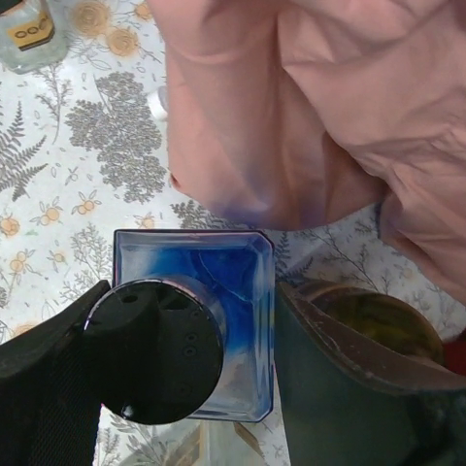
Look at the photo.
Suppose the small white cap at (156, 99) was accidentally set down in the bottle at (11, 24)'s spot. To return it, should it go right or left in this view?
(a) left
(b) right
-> b
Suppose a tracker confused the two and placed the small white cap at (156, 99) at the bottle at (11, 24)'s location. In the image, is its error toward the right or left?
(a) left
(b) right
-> a
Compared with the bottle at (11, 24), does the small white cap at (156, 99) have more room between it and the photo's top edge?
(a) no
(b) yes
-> b
